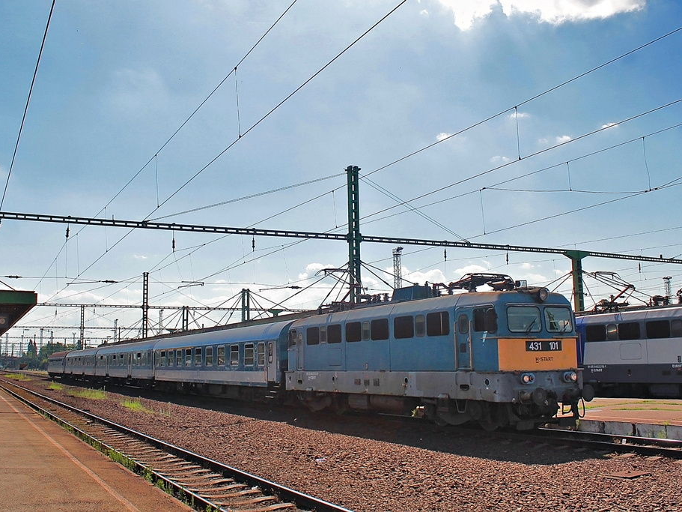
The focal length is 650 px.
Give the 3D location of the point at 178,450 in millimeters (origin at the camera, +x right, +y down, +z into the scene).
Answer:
(-3649, 4375, 14729)

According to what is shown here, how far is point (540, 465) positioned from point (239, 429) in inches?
388

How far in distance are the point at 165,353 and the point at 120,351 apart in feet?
34.1

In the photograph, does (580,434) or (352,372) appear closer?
(580,434)

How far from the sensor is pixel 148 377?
1497 inches

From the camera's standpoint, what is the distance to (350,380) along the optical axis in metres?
19.5

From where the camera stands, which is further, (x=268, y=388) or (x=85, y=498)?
(x=268, y=388)

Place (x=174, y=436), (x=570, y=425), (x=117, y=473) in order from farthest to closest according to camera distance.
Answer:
(x=174, y=436), (x=570, y=425), (x=117, y=473)

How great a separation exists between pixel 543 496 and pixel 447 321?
655 centimetres

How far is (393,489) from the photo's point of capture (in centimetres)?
1060

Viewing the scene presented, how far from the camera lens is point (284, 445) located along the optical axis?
51.2 ft

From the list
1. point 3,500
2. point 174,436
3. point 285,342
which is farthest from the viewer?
point 285,342

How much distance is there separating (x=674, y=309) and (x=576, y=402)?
1078 cm

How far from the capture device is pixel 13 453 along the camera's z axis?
14.4 meters

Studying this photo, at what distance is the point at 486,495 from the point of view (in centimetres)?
1006

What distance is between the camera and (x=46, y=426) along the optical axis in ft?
68.5

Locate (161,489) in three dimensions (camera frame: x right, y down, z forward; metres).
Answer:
(-3.09, 4.01, 11.30)

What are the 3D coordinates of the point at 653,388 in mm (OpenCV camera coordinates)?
(11792, 5009, 24673)

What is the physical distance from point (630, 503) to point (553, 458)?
11.8ft

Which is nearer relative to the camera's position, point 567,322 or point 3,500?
point 3,500

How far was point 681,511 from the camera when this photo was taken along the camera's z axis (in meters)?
8.70

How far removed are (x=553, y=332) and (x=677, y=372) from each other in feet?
34.8

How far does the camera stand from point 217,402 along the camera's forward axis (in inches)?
1167
